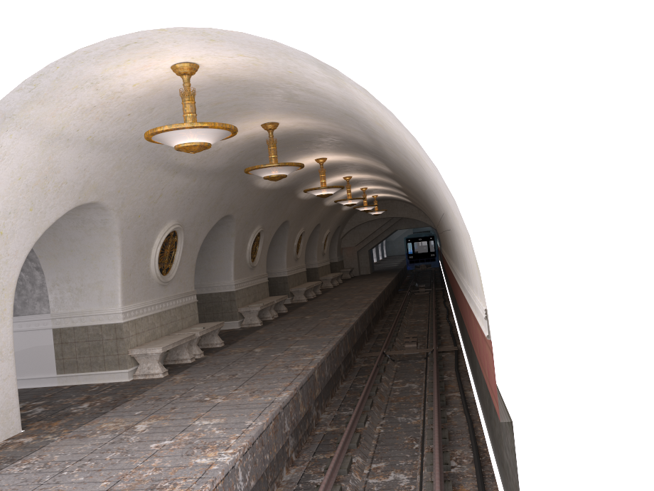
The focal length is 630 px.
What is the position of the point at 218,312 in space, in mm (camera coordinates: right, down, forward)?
(-2829, 1753, 16464)

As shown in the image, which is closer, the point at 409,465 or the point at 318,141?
the point at 409,465

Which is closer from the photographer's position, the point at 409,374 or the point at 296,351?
the point at 296,351

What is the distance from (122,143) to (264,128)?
8.83ft

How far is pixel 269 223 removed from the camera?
18864 mm

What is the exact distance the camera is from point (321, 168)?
15260mm

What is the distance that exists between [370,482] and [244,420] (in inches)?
77.5

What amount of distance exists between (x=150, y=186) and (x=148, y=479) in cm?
568

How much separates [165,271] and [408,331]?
33.9 feet

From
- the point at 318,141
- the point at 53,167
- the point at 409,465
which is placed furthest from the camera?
the point at 318,141

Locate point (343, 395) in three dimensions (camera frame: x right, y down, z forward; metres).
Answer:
(0.32, 2.91, 12.27)

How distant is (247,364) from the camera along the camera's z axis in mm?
10866

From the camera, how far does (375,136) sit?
923cm

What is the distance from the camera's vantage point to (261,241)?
18449mm

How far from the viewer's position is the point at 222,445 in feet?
20.9

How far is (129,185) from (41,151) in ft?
7.95

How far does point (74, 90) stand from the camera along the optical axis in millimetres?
6578

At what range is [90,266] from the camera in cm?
1046

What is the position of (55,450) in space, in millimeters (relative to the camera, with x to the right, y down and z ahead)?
(-2928, 2208, 6801)

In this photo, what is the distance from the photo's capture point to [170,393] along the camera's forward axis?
9164 mm

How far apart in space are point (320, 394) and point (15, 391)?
197 inches

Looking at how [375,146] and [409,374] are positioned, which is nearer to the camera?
[375,146]

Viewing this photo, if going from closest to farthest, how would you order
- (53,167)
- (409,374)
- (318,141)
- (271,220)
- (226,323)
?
1. (53,167)
2. (318,141)
3. (409,374)
4. (226,323)
5. (271,220)
